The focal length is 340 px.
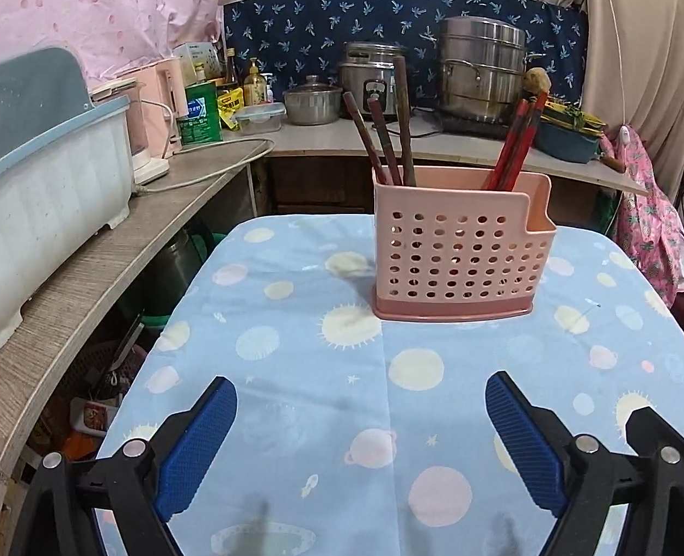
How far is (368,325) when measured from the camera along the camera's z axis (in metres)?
0.341

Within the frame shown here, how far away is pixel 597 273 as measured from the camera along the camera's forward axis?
38.7 centimetres

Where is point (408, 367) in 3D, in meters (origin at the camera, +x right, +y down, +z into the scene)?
(0.061, 0.082, 0.295)

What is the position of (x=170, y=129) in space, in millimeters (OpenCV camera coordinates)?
(-409, -349, 659)

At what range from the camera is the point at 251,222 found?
1.792ft

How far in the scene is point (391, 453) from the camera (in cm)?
23.0

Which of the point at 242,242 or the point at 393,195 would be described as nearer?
the point at 393,195

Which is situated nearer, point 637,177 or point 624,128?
point 624,128

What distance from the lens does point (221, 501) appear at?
0.653 feet

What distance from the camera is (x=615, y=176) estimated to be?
2.300ft

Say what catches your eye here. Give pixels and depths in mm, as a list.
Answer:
- blue planet-print tablecloth (303,419): 259 mm
- pink perforated holder (458,263): 301 mm

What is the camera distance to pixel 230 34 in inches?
41.12

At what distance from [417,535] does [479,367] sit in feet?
0.544

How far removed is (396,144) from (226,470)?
751mm

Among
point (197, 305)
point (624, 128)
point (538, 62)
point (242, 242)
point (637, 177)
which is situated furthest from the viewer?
point (538, 62)

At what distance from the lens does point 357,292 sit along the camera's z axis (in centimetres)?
38.5

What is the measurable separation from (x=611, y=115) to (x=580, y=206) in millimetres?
503

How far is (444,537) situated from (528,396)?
0.147 meters
